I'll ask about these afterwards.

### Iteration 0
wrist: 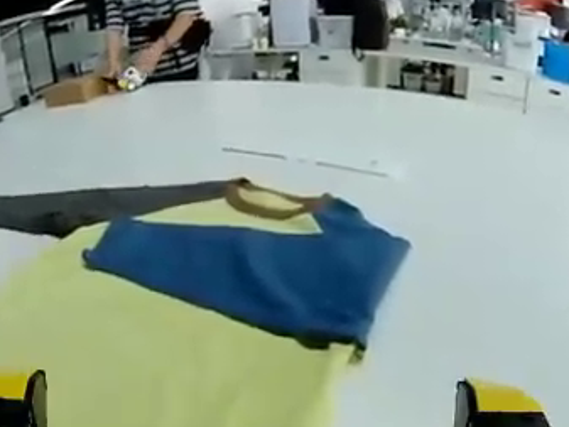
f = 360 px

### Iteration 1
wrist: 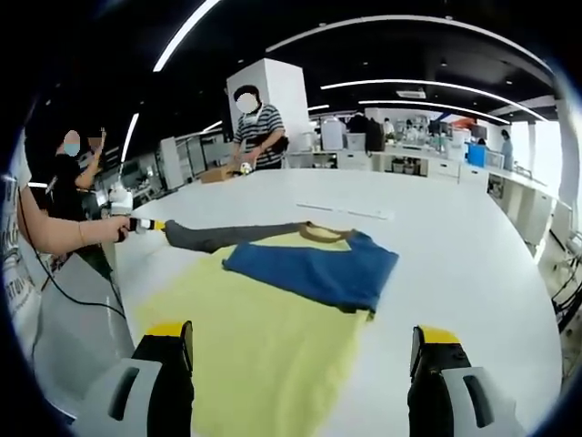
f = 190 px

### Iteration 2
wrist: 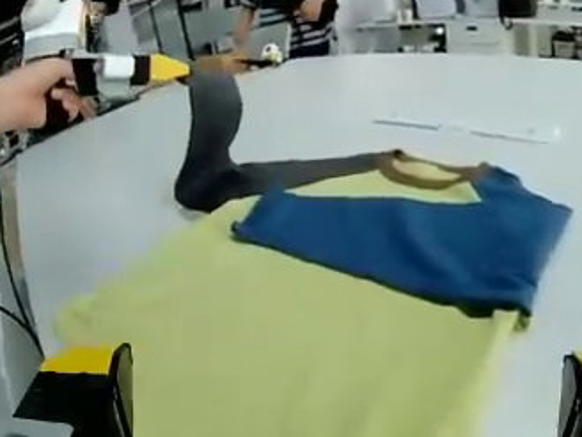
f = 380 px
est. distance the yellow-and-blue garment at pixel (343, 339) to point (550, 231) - 19.8 centimetres
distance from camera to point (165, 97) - 142.5 centimetres
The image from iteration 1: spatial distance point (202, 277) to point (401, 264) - 37.6 centimetres
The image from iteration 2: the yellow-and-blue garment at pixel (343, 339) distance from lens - 24.9 centimetres
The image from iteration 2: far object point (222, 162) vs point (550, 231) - Point (222, 162)
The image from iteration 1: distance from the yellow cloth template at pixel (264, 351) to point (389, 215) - 45.4 centimetres
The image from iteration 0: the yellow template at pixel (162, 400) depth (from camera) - 20.6 centimetres
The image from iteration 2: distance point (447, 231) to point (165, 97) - 138.8 centimetres
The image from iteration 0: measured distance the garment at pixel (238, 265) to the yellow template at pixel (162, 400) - 14.8 centimetres
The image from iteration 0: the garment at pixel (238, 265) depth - 32.7 centimetres
